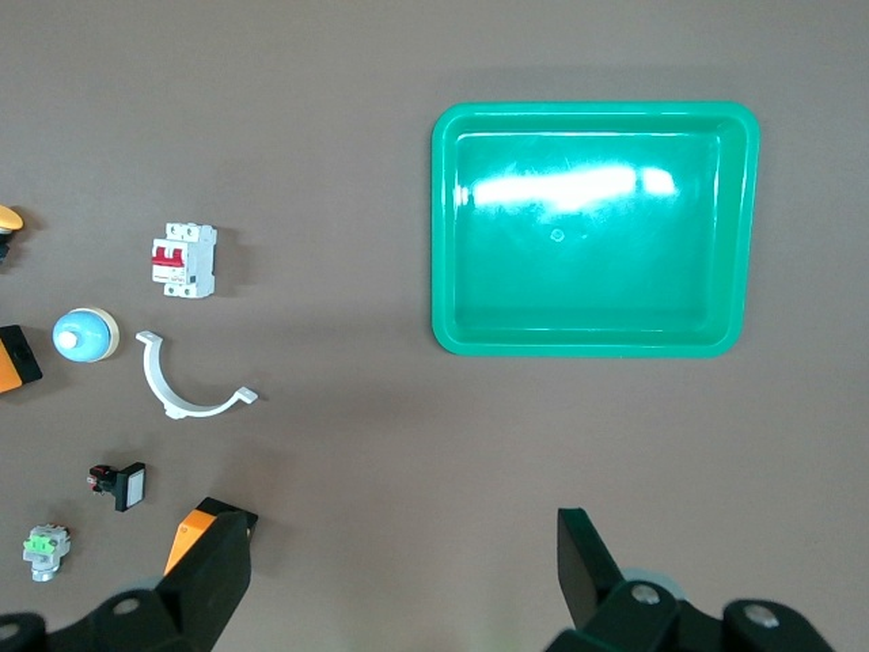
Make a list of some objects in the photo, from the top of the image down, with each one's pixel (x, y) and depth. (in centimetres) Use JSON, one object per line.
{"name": "yellow and black knob", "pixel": [11, 222], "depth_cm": 58.0}
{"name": "green plastic tray", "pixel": [603, 228], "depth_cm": 57.2}
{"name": "white circuit breaker", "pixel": [182, 261], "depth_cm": 53.1}
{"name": "blue round push button", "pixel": [90, 334], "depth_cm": 58.3}
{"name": "orange and black block", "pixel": [19, 367], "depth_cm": 60.0}
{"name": "white curved plastic handle", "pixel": [177, 408], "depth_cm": 60.8}
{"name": "gray green connector", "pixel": [45, 546], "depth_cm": 63.0}

